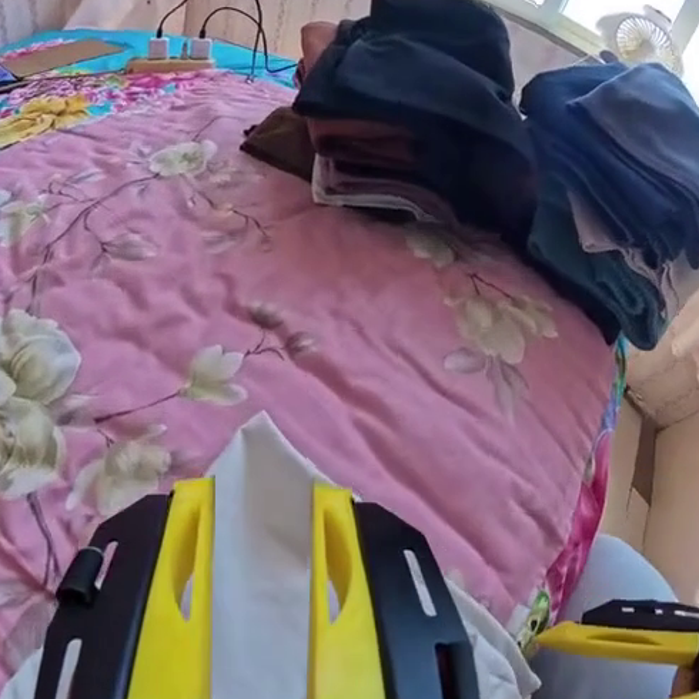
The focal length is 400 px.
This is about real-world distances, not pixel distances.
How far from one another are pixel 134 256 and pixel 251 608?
299 mm

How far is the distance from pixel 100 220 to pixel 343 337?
25.6 centimetres

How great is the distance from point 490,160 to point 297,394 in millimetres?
293

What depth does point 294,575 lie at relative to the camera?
0.198 meters

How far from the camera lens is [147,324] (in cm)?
28.2

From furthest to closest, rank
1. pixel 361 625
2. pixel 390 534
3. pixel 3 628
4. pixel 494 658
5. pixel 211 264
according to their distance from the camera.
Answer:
1. pixel 211 264
2. pixel 494 658
3. pixel 3 628
4. pixel 390 534
5. pixel 361 625

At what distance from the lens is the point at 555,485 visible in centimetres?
30.9

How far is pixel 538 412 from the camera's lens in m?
0.348

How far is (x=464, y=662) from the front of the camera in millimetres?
61

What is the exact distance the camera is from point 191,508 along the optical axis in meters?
0.092

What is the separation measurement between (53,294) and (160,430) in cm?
16.6

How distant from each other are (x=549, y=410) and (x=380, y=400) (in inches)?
7.08

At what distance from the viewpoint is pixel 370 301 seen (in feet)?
1.175

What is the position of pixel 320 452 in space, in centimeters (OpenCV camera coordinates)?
(-1.8, 6.5, 25.2)

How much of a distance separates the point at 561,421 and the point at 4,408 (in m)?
0.463

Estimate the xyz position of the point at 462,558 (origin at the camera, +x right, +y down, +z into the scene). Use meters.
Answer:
(0.081, 0.132, 0.239)

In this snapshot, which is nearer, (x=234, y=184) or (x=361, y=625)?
(x=361, y=625)

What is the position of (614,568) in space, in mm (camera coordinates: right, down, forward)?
(257, 174, 295)

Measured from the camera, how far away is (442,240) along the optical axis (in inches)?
18.32

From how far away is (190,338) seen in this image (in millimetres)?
284

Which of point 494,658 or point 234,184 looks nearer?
point 494,658

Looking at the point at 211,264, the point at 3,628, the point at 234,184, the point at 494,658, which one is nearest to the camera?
the point at 3,628
